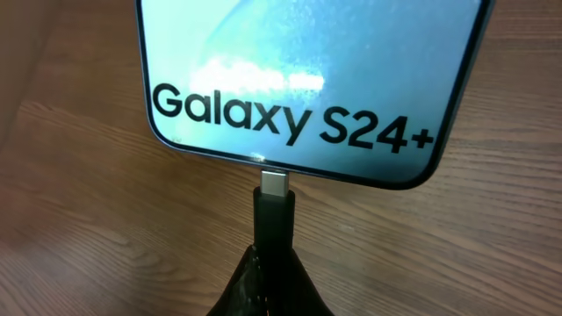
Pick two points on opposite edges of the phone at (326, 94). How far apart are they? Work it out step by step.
Physical size ≈ 7.5 cm
Edge pixels: (146, 94), (461, 94)
Apparent size = 461 - 146 = 315 px
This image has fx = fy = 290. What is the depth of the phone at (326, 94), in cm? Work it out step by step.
Distance from the camera = focal length × physical size / apparent size = 290 × 7.5 / 315 = 6.9 cm
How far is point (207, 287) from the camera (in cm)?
37.7
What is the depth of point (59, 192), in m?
0.531
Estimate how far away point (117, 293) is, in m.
0.431
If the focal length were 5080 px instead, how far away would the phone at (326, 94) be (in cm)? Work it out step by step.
Distance from the camera = focal length × physical size / apparent size = 5080 × 7.5 / 315 = 121.0 cm
